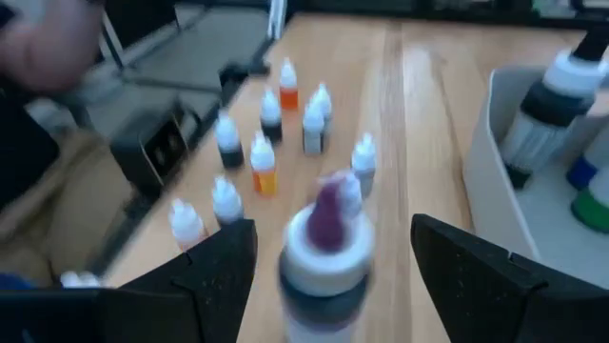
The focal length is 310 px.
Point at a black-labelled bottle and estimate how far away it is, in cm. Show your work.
Position in the image: (561, 95)
Endpoints: (531, 87), (573, 119)
Apparent size = √((573 - 531)² + (119 - 87)²) = 53 px
Real size ≈ 3.1 cm
Depth = focal length × real size / apparent size = 310 × 3.1 / 53 = 18.1 cm
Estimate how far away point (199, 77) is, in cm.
211.0
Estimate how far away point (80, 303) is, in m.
0.036
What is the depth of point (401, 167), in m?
0.259
